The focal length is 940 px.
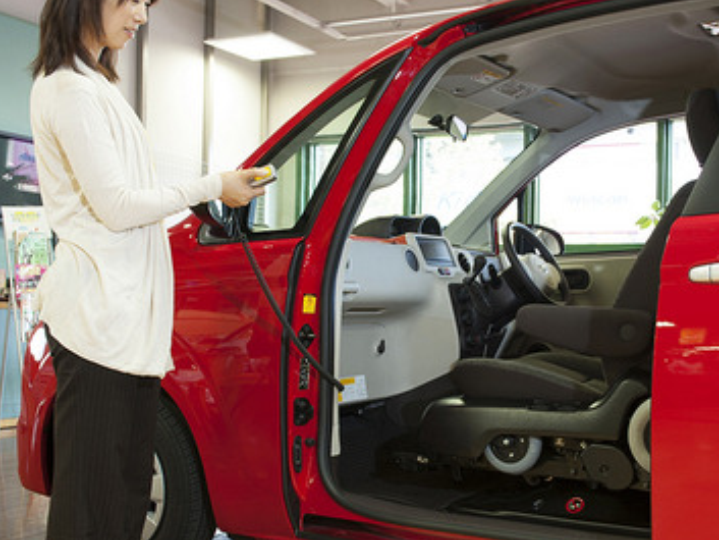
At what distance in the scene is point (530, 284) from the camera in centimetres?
315

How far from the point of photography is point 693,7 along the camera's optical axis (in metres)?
1.99

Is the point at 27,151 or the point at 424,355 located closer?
the point at 424,355

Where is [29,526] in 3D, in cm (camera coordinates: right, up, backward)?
(-122, -95, -357)

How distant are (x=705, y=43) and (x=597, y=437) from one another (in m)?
1.17

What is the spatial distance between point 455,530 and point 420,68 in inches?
44.5

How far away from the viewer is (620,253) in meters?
3.65

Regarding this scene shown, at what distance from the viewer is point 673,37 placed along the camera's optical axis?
2615mm

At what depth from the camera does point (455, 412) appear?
262 cm

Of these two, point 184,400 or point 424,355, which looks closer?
point 184,400

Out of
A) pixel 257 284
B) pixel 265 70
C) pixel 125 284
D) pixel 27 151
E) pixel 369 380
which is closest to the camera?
pixel 125 284

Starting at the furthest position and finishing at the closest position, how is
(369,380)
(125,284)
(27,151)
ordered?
1. (27,151)
2. (369,380)
3. (125,284)

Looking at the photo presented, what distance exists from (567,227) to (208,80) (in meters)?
4.12

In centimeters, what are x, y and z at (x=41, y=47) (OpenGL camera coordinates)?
(-68, 48, -213)

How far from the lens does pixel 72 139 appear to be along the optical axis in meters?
2.03

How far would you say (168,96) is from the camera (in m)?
9.65

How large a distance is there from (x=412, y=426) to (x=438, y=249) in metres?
0.66

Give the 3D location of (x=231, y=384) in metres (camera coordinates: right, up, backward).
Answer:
(-0.33, -0.29, -2.43)

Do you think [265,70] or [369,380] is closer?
[369,380]

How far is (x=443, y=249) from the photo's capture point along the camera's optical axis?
3312 mm

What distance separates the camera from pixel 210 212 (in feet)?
7.69

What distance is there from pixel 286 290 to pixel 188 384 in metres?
0.39

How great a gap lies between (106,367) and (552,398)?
1.16m
